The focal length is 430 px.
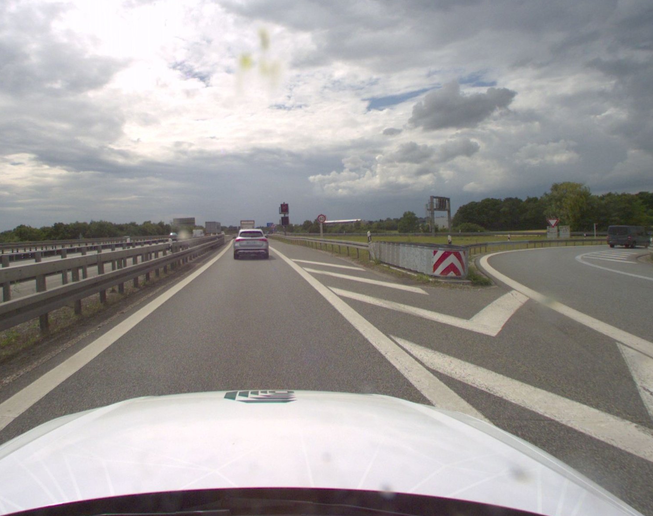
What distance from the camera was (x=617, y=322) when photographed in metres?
7.98

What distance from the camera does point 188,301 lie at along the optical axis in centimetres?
901

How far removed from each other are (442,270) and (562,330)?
5.78 m

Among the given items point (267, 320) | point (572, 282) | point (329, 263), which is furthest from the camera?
point (329, 263)

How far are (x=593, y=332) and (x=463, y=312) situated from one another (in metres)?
1.86

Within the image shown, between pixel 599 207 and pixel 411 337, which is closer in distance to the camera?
pixel 411 337

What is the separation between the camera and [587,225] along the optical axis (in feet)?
280

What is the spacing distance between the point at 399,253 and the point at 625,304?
716 centimetres

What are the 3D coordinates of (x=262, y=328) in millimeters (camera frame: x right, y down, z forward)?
(-1055, 1098, 6763)

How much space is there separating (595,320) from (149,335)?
720 cm

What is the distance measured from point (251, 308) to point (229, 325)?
1495 mm

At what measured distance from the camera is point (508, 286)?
496 inches

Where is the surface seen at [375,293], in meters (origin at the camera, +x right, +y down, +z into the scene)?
(1.07, 0.80, 10.54)

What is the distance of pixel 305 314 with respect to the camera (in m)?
7.81

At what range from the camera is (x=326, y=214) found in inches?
1497

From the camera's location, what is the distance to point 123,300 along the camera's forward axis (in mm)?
9442

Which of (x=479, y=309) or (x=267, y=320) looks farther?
(x=479, y=309)

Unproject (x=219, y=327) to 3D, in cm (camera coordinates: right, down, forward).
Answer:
(-172, 110, 666)

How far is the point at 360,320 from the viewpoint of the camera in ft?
24.2

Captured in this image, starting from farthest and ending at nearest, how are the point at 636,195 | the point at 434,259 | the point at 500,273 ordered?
the point at 636,195 → the point at 500,273 → the point at 434,259

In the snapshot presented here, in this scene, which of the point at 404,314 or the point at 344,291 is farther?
the point at 344,291

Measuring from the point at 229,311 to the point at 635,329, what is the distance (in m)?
6.42

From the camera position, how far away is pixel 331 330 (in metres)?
6.61
